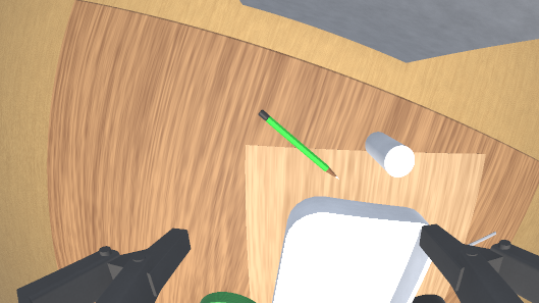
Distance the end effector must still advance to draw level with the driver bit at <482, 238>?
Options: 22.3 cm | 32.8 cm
22.3 cm
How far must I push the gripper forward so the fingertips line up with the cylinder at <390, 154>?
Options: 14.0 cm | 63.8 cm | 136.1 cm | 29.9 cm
14.0 cm
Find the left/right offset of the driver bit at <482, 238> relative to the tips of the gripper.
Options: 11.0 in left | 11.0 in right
11.0 in right
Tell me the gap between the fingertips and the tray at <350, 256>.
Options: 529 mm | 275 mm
275 mm
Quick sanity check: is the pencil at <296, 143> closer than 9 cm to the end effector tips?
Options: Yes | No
No
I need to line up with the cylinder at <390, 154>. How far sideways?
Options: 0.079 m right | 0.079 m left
0.079 m right
